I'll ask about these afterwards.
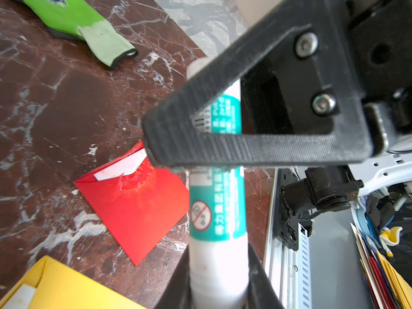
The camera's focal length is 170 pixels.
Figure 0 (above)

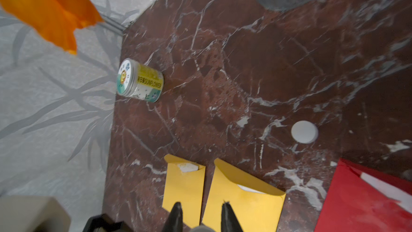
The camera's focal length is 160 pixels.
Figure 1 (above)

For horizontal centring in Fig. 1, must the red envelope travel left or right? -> Left.
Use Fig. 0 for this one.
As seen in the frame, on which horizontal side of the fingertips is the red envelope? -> Left.
